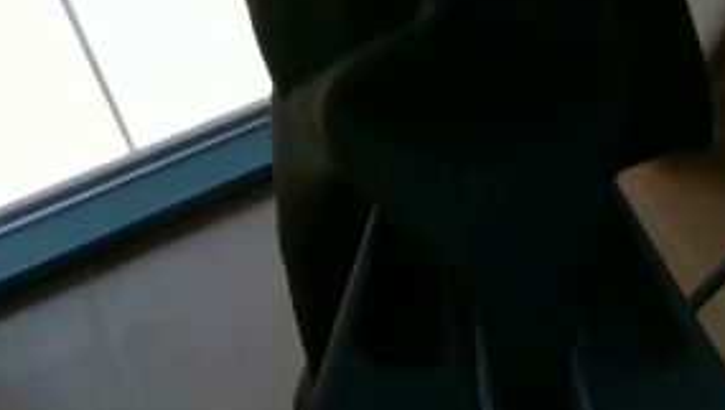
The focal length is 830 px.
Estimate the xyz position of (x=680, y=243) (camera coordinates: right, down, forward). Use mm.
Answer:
(483, 58, 1231)

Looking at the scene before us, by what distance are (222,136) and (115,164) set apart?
0.164 m

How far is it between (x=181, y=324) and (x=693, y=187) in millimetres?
801

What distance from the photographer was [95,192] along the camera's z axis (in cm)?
128.6

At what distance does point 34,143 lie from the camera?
120.5 cm

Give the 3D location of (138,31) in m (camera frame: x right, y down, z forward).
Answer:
(-0.291, -0.228, 1.097)

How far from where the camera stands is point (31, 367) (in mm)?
1194

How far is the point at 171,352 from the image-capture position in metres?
1.189

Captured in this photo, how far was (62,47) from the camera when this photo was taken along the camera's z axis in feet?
3.515

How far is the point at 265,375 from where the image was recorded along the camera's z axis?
1.161 meters

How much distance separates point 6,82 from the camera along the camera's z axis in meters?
1.082

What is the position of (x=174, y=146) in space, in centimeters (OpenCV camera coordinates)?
(-28.9, -9.2, 130.6)

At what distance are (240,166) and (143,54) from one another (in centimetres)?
23.0

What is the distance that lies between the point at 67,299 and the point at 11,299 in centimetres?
8.4

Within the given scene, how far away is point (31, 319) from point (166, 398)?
23.9cm

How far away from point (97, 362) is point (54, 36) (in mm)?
450

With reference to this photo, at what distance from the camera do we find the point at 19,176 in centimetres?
124.6

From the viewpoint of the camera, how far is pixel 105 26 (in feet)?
3.505
